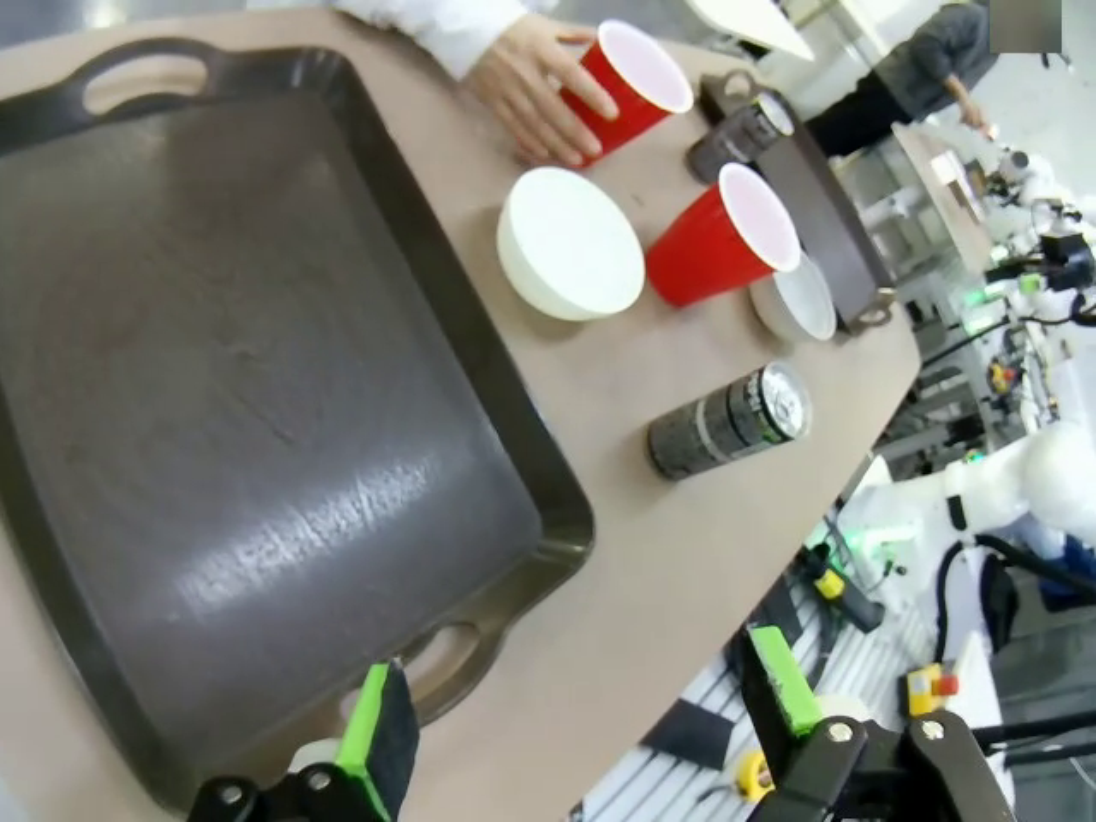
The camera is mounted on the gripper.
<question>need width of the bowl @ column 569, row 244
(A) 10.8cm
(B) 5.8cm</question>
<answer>(A) 10.8cm</answer>
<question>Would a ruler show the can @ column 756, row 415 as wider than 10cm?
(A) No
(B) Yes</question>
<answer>(A) No</answer>
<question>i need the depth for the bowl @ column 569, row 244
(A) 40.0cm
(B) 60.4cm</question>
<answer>(A) 40.0cm</answer>
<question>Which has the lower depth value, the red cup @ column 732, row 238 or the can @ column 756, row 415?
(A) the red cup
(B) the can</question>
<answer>(B) the can</answer>
